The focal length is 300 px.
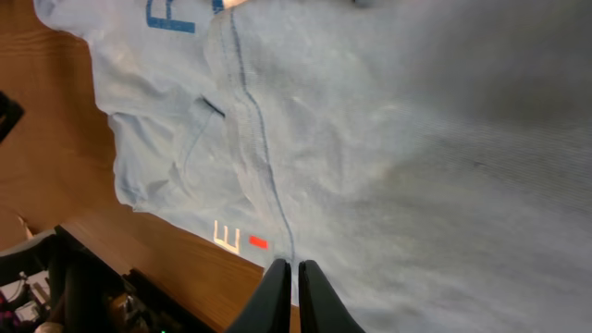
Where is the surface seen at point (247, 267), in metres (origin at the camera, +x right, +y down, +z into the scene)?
(-0.041, 0.092, 0.269)

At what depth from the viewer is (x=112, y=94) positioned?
9.72 inches

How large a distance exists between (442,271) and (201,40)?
178 mm

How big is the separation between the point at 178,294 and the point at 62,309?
70.53 inches

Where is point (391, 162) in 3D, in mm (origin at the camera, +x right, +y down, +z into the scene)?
(47, -1, 143)

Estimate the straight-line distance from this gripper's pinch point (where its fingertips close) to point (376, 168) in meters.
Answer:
0.076

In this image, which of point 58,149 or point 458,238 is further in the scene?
point 58,149

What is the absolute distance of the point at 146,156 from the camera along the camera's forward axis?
0.934ft

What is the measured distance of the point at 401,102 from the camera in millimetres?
130

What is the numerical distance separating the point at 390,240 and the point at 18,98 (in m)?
0.647

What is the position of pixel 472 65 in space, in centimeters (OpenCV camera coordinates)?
(6.8, -3.8, 11.2)

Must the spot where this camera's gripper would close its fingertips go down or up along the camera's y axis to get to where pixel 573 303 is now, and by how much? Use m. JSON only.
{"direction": "down", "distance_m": 0.023}

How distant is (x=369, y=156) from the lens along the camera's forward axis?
0.486ft

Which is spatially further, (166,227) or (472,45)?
(166,227)

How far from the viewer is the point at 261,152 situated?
177 millimetres

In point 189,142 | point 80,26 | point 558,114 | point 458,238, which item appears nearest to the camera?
point 558,114

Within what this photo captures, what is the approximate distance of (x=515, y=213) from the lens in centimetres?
12.3

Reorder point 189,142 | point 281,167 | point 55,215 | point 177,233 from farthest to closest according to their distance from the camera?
point 55,215
point 177,233
point 189,142
point 281,167

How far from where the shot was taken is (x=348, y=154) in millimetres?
153

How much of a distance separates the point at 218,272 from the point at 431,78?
271mm

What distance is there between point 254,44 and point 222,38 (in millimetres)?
18

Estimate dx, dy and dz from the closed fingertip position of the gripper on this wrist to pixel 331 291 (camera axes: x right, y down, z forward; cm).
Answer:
(0.9, -0.5, -2.5)

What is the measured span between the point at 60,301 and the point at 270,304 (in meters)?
2.216

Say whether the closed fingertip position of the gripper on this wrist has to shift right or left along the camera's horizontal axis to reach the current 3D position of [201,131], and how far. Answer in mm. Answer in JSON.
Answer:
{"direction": "left", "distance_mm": 63}

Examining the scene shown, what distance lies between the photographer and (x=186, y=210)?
27.6cm

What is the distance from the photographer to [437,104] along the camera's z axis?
12.3 centimetres

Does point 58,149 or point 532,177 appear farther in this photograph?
point 58,149
